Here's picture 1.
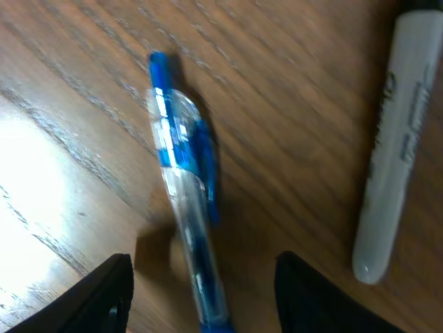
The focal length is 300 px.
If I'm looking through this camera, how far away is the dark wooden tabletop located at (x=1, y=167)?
0.093 metres

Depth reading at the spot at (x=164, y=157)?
0.093 metres

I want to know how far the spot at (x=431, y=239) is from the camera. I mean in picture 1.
0.114 metres

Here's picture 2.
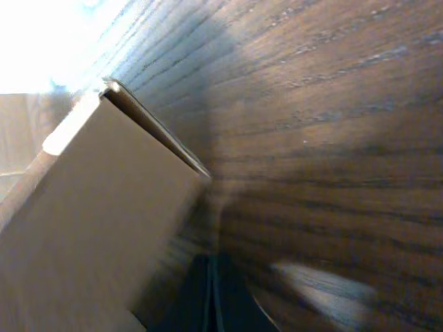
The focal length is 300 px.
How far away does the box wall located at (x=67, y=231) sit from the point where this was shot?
0.077 metres

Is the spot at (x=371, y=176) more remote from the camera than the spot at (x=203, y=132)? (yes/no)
No

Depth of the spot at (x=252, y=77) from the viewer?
0.079 metres

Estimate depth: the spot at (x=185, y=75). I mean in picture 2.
0.107 metres

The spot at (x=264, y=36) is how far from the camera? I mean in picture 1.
0.095 metres

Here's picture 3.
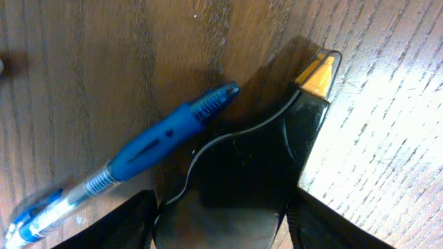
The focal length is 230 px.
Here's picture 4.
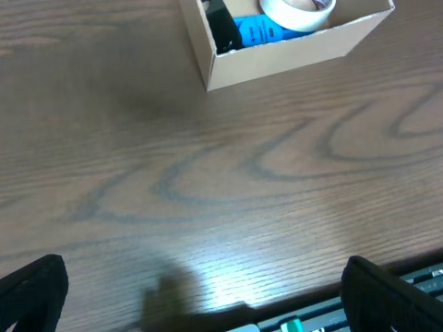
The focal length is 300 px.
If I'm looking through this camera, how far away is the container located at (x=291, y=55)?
0.333 metres

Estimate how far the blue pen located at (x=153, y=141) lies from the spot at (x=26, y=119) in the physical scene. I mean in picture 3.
0.057 metres

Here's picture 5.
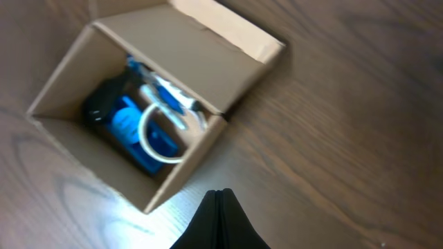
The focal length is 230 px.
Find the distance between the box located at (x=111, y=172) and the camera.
0.283 metres

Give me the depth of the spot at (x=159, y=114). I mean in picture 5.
0.347 metres

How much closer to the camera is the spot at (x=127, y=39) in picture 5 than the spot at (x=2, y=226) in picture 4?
0.061 metres

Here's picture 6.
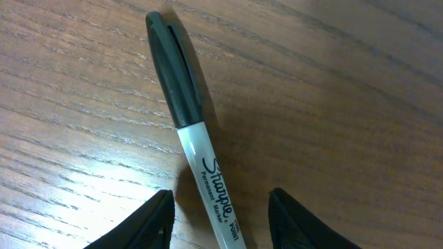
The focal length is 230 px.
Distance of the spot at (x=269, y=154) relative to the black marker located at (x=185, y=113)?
0.043 metres

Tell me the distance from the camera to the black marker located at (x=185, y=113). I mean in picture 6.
0.094 metres

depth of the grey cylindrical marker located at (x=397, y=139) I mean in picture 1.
0.096 metres

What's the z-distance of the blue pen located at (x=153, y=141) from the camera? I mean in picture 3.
0.080 metres

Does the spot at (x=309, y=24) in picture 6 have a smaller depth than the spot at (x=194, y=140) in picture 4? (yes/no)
Yes

